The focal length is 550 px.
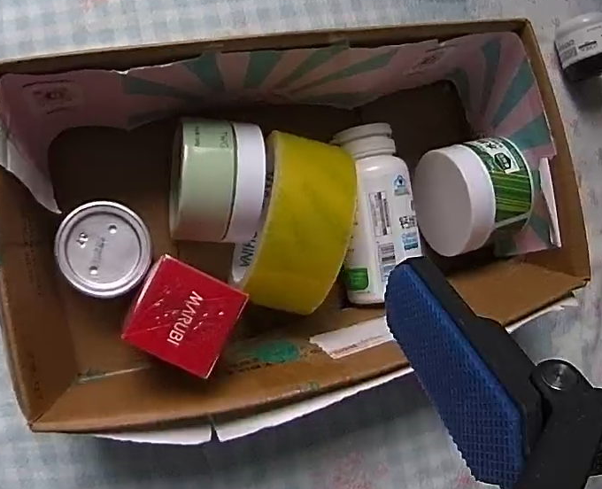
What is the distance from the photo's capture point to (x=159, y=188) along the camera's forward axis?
0.320 m

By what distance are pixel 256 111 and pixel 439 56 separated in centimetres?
12.2

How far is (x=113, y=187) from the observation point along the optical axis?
1.020 feet

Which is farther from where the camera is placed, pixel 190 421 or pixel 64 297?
pixel 64 297

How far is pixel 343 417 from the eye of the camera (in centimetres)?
35.3

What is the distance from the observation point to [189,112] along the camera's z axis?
1.034 feet

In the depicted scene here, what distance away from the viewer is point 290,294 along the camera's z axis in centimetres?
27.5

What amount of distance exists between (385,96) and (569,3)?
24.3cm

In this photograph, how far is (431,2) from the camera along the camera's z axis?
38.7 centimetres

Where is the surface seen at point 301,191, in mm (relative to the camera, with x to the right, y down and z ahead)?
(0, -25, 259)

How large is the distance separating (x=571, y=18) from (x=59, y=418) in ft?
1.649

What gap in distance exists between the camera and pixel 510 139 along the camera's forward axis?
1.127 ft

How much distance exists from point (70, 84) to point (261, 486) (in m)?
0.274

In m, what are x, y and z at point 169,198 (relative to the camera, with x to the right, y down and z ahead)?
(-0.076, -0.026, 0.309)

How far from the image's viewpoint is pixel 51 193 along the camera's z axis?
0.282 metres

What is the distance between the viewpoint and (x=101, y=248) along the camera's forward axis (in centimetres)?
27.5

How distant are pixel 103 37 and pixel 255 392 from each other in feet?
0.777

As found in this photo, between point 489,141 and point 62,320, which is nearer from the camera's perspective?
point 62,320

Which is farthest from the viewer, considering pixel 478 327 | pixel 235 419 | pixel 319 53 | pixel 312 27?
pixel 312 27

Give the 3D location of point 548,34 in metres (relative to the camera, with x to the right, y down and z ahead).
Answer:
(0.230, -0.165, 0.426)

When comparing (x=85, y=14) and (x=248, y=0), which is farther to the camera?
(x=248, y=0)

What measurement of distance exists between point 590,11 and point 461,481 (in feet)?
1.377

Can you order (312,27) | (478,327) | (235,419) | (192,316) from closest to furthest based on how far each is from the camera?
(478,327), (192,316), (235,419), (312,27)
